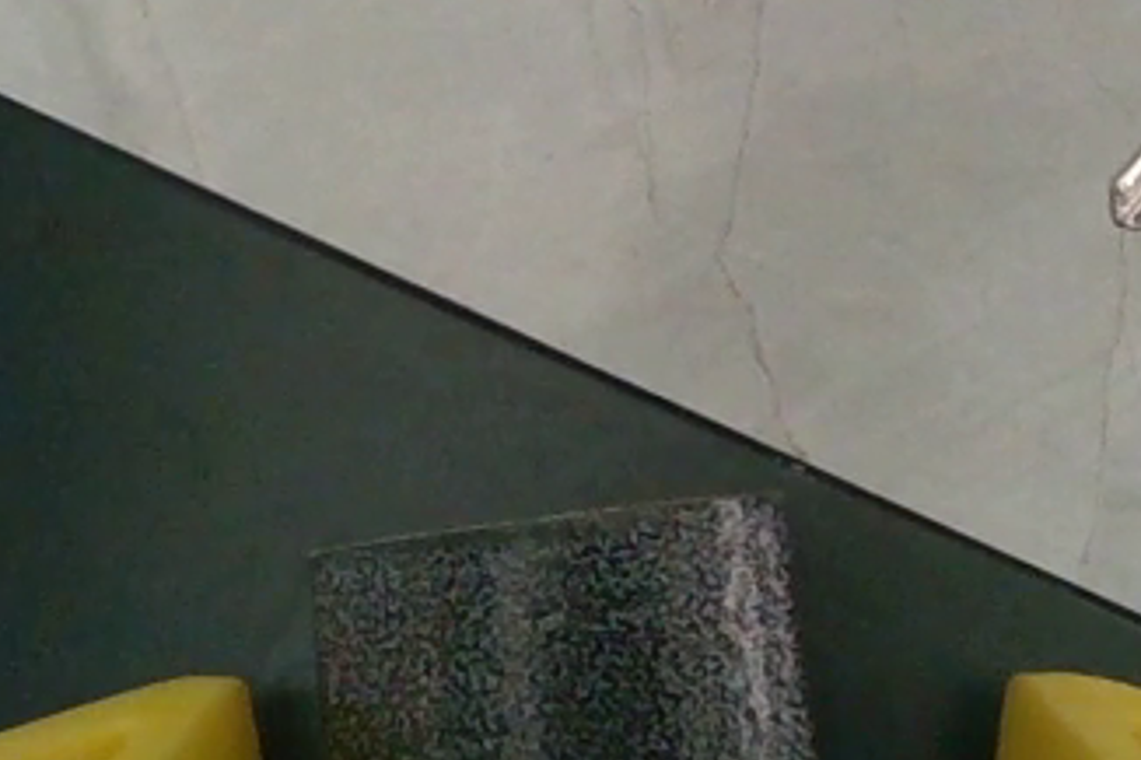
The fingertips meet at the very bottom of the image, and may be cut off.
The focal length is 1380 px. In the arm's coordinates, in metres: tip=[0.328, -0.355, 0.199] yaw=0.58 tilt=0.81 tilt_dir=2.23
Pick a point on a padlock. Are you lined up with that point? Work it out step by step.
Padlock: at (568, 754)
Where the gripper would land if lowered vertically: (628, 752)
Error right in the image ~ -0.002 m
Error up in the image ~ 0.000 m
Image right, in the arm's axes = (cos(yaw), sin(yaw)) = (cos(0.58), sin(0.58)) = (0.836, 0.548)
Image up, in the arm's axes = (-sin(yaw), cos(yaw)) = (-0.548, 0.836)
Move = error right * image right + error up * image up = -0.002 * (0.836, 0.548) + 0.000 * (-0.548, 0.836) = (-0.002, -0.001) m
Target = tip + move = (0.328, -0.355) + (-0.002, -0.001) = (0.326, -0.356) m
Distance to move = sqrt((-0.002)**2 + (-0.001)**2) = 0.002 m
Lined up (within 0.02 m)? 0.002 < 0.02, so yes
